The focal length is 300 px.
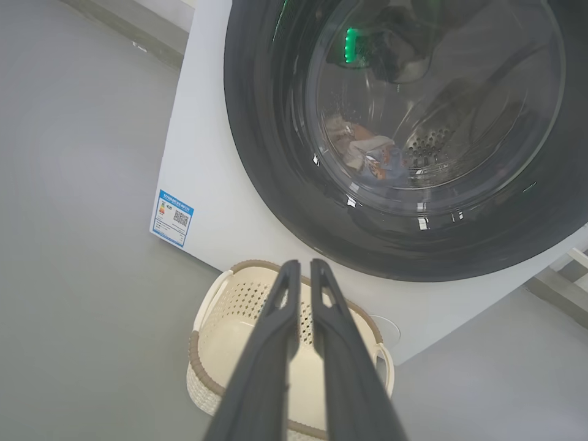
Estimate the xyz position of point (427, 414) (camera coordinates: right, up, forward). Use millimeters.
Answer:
(305, -445, 639)

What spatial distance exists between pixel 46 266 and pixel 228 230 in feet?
0.937

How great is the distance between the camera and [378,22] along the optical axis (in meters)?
0.379

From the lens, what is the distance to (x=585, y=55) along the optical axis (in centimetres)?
29.3

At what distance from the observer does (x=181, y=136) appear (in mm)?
530

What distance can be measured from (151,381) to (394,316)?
421 mm

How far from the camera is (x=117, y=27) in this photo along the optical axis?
1083 mm

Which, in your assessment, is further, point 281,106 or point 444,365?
point 444,365

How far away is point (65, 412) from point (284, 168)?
0.428 metres

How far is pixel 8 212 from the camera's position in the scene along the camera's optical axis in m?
0.507

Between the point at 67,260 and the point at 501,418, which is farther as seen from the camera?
the point at 501,418

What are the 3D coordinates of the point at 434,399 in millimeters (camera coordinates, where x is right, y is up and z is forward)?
(341, -437, 680)

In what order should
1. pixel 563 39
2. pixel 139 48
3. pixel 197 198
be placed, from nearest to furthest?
1. pixel 563 39
2. pixel 197 198
3. pixel 139 48

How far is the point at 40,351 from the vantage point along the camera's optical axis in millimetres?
397

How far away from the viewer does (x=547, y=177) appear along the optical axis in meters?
0.357

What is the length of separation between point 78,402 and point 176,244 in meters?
0.315

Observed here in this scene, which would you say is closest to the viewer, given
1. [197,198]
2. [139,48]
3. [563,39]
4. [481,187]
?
[563,39]

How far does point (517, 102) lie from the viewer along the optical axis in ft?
1.177

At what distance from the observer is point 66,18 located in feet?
3.395

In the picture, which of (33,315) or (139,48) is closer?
(33,315)

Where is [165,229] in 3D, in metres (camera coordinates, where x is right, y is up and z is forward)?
(-0.270, -0.021, 0.648)

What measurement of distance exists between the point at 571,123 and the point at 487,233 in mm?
163

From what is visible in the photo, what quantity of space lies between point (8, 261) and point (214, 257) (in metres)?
0.313
